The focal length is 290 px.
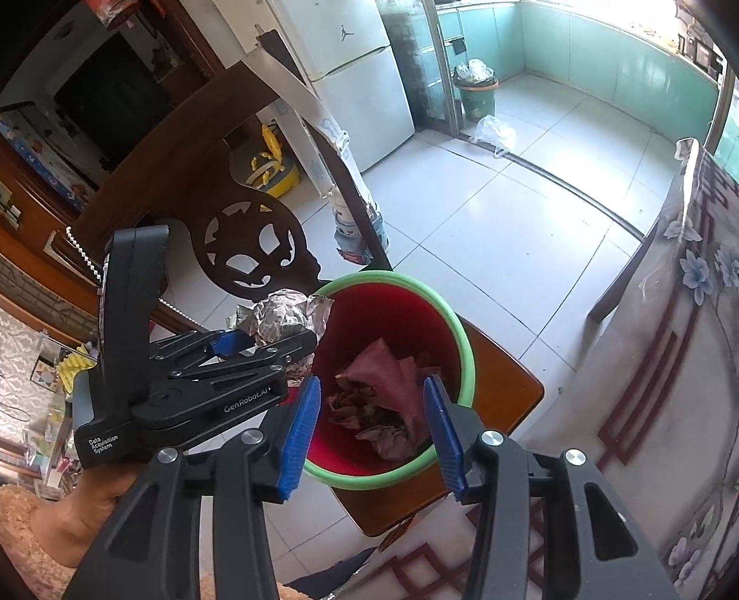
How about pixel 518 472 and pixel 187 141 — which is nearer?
pixel 518 472

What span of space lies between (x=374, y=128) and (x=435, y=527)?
5.237ft

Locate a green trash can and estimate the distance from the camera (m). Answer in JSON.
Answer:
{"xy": [474, 95], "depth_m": 1.297}

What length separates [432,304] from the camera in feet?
1.018

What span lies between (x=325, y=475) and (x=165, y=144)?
43.6 cm

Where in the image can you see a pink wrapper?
[390, 375]

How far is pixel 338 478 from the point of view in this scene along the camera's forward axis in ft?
0.810

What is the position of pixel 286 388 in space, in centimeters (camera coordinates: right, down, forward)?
(-4.5, 4.7, 14.8)

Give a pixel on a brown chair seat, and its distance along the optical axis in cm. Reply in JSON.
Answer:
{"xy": [509, 394], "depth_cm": 45.9}

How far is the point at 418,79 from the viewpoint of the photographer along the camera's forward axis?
50.39 inches

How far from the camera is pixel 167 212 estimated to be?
316 millimetres

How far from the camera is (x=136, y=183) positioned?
269 millimetres

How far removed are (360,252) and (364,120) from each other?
1.083m

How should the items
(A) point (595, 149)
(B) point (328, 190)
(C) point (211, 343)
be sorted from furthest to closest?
1. (A) point (595, 149)
2. (B) point (328, 190)
3. (C) point (211, 343)

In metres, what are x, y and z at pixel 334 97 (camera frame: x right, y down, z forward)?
(-0.161, -0.937, 1.100)

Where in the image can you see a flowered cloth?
[678,347]

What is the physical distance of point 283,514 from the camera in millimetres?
829

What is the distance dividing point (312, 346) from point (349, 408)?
26.5cm

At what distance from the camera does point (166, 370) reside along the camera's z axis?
0.133m

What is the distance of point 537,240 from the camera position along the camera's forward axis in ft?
3.340

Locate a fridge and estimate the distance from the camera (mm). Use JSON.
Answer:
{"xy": [355, 72], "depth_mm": 1054}
